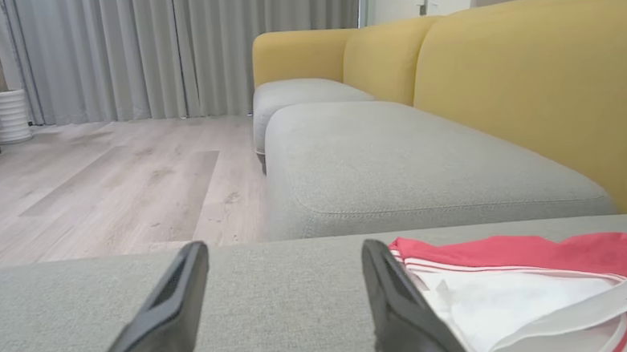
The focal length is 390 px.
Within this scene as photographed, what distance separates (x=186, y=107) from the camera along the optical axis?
3515mm

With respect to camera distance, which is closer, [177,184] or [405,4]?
[177,184]

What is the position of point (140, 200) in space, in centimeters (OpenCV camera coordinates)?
(-70.8, 9.6, 155.7)

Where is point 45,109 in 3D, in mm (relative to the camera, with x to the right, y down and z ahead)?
(-2347, -594, 3307)

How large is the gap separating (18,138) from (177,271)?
3.343 metres

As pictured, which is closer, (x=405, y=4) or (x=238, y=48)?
(x=405, y=4)

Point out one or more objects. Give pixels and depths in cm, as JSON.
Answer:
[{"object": "garment", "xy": [612, 317], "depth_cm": 22.6}, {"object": "wood floor", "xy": [50, 181], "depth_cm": 179.9}]

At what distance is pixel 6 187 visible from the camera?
173.5 centimetres

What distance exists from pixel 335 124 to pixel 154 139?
1.948m

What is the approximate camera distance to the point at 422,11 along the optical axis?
7.483 ft

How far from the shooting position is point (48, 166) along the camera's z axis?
2080mm

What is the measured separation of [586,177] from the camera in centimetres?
72.7

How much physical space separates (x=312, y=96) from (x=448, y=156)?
3.708ft

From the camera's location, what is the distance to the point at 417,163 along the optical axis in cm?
72.0

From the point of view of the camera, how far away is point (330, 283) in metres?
0.321

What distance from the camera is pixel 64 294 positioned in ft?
1.049

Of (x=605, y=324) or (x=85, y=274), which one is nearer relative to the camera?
(x=605, y=324)

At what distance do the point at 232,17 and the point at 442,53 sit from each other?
8.005 ft
